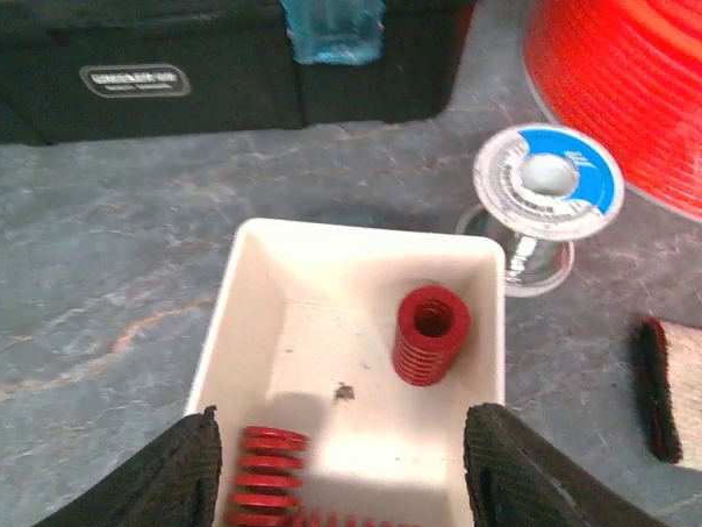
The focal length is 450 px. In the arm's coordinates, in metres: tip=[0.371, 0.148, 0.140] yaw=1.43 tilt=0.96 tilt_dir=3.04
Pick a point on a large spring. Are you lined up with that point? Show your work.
Large spring: at (264, 505)
Where the gripper would land, going straight down: (351, 478)
Offset right in the image ≈ -0.034 m
Offset up in the image ≈ -0.012 m
Image right, in the arm's axes = (cos(yaw), sin(yaw)) = (cos(1.43), sin(1.43)) = (0.140, 0.990)
Image up, in the arm's axes = (-sin(yaw), cos(yaw)) = (-0.990, 0.140)
Move = offset right × image right + offset up × image up = -0.034 × (0.140, 0.990) + (-0.012) × (-0.990, 0.140) = (0.007, -0.035) m
Goal = tip + move = (0.371, 0.148) + (0.007, -0.035) = (0.378, 0.113) m
Distance to move = √(0.007² + (-0.035)²) = 0.036 m
Lined up (within 0.02 m)? 0.036 ≥ 0.02, so no
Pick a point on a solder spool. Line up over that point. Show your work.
Solder spool: at (548, 185)
Where the gripper would land, going straight down: (351, 478)
Offset right in the image ≈ 0.092 m
Offset up in the image ≈ 0.114 m
Image right, in the arm's axes = (cos(yaw), sin(yaw)) = (cos(1.43), sin(1.43)) = (0.140, 0.990)
Image up, in the arm's axes = (-sin(yaw), cos(yaw)) = (-0.990, 0.140)
Move = offset right × image right + offset up × image up = 0.092 × (0.140, 0.990) + 0.114 × (-0.990, 0.140) = (-0.100, 0.107) m
Goal = tip + move = (0.371, 0.148) + (-0.100, 0.107) = (0.271, 0.255) m
Distance to move = √((-0.100)² + 0.107²) = 0.146 m
Lined up to begin with (within 0.02 m)? 0.146 ≥ 0.02, so no
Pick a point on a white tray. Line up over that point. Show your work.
White tray: at (310, 296)
Where the gripper would land, going straight down: (351, 478)
Offset right in the image ≈ -0.018 m
Offset up in the image ≈ 0.086 m
Image right, in the arm's axes = (cos(yaw), sin(yaw)) = (cos(1.43), sin(1.43)) = (0.140, 0.990)
Image up, in the arm's axes = (-sin(yaw), cos(yaw)) = (-0.990, 0.140)
Move = offset right × image right + offset up × image up = -0.018 × (0.140, 0.990) + 0.086 × (-0.990, 0.140) = (-0.088, -0.006) m
Goal = tip + move = (0.371, 0.148) + (-0.088, -0.006) = (0.283, 0.142) m
Distance to move = √((-0.088)² + (-0.006)²) = 0.088 m
Lined up to begin with (within 0.02 m)? 0.088 ≥ 0.02, so no
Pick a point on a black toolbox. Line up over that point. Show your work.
Black toolbox: at (91, 69)
Where the gripper would land, going straight down: (351, 478)
Offset right in the image ≈ -0.140 m
Offset up in the image ≈ 0.207 m
Image right, in the arm's axes = (cos(yaw), sin(yaw)) = (cos(1.43), sin(1.43)) = (0.140, 0.990)
Image up, in the arm's axes = (-sin(yaw), cos(yaw)) = (-0.990, 0.140)
Move = offset right × image right + offset up × image up = -0.140 × (0.140, 0.990) + 0.207 × (-0.990, 0.140) = (-0.225, -0.110) m
Goal = tip + move = (0.371, 0.148) + (-0.225, -0.110) = (0.146, 0.038) m
Distance to move = √((-0.225)² + (-0.110)²) = 0.250 m
Lined up to begin with (within 0.02 m)? 0.250 ≥ 0.02, so no
